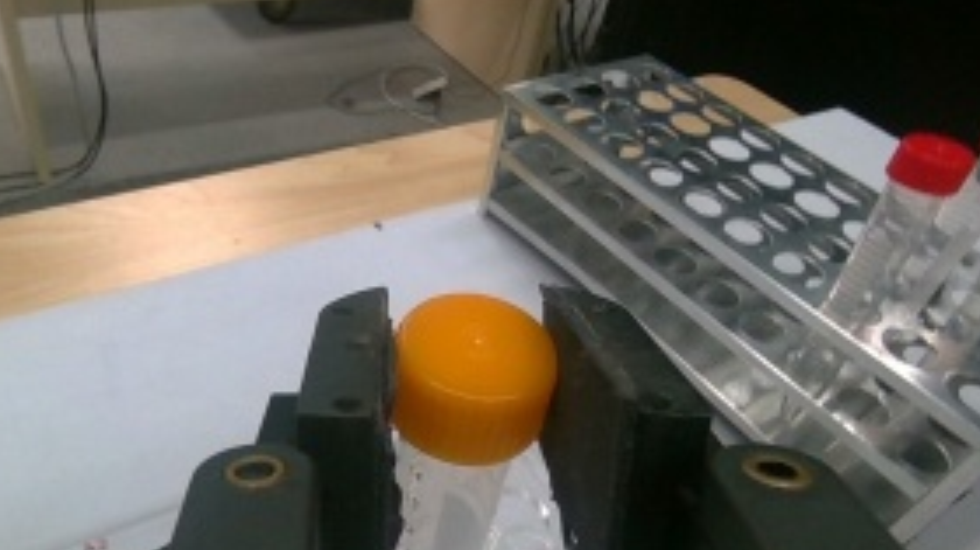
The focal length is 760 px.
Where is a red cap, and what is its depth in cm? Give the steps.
Position in the image: (932, 162)
Edges: (900, 148), (965, 181)
Span in pixels = sqrt((965 - 900)^2 + (181 - 148)^2) = 73 px
Physical span ≈ 2.1 cm
Depth = focal length * physical span / span in pixels = 760 * 2.1 / 73 = 21.9 cm
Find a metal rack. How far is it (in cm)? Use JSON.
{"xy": [691, 211], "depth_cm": 30.3}
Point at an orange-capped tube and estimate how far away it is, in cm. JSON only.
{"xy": [477, 369], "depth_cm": 9.5}
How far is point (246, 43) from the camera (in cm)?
213.2
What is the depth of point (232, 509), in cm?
6.6
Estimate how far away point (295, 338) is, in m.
0.33
